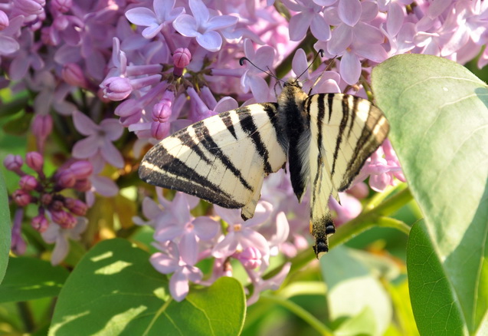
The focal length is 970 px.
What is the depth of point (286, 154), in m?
0.25
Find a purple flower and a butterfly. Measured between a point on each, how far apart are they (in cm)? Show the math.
Purple flower: at (185, 228), depth ≈ 25.4 cm
Butterfly: at (267, 149), depth ≈ 24.2 cm
Offset in the image plane ≈ 3.0 cm
Depth offset = 25.4 − 24.2 = 1.2 cm
Straight-line distance = √(offset in the image plane² + depth offset²) = √(3.0² + 1.2²) = 3.2 cm
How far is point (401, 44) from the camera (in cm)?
23.6
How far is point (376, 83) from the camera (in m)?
0.21
